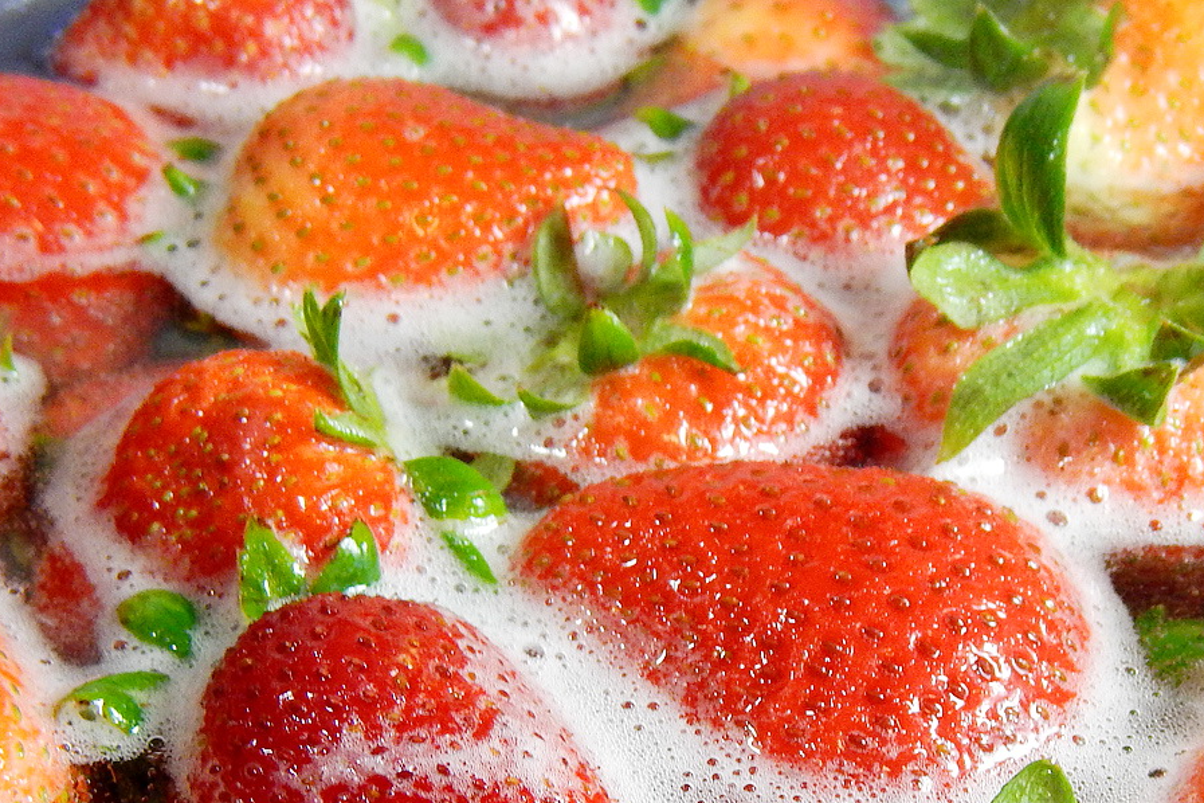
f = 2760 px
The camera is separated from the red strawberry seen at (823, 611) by 0.212 m.
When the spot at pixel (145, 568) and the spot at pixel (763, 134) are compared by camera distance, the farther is the spot at pixel (763, 134).
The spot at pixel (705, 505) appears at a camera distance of 0.222 m.
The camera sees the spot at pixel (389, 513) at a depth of 0.226 m.
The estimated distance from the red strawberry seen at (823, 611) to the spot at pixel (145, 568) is 0.057 m.
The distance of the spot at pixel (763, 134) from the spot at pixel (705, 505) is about 0.056 m.
